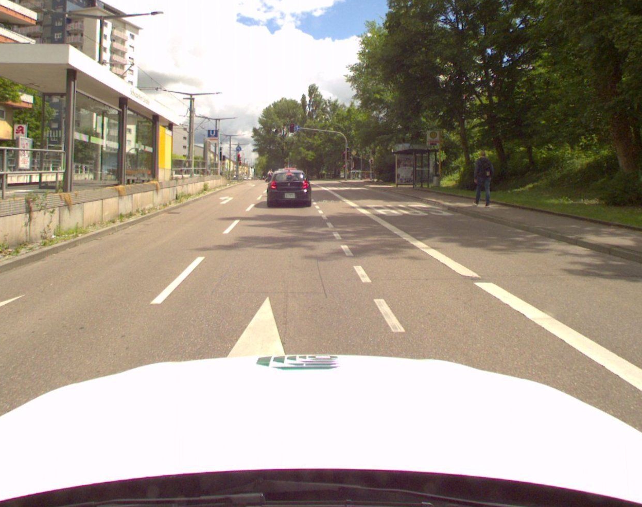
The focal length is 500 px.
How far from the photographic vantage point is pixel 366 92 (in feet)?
128

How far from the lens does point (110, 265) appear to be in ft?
25.5

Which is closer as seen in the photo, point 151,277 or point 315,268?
point 151,277

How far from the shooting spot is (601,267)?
7.85 metres

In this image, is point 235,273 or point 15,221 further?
point 15,221

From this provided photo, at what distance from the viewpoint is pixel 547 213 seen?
48.1ft

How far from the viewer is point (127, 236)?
11.1 m

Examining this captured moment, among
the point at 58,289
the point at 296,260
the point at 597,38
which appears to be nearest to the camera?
the point at 58,289

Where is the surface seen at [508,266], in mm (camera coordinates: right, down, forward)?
(2791, 149, 7853)

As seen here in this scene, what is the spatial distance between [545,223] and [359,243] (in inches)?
203

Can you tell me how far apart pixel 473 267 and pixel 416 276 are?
44.4 inches

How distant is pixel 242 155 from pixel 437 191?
3223 centimetres

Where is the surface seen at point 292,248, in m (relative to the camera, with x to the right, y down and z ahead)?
(-0.57, -0.12, 9.41)

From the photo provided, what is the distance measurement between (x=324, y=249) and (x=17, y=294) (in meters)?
4.98

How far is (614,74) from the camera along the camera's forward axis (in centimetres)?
1588

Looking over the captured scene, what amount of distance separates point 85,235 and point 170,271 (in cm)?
414

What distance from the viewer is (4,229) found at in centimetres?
821

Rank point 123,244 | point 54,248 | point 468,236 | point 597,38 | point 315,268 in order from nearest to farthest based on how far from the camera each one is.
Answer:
point 315,268 → point 54,248 → point 123,244 → point 468,236 → point 597,38

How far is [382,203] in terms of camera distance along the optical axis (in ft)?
67.0

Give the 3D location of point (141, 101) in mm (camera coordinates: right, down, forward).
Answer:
(-5705, -4710, 14896)

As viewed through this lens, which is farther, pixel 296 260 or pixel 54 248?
pixel 54 248

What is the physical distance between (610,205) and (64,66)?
51.6ft

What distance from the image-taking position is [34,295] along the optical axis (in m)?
6.04
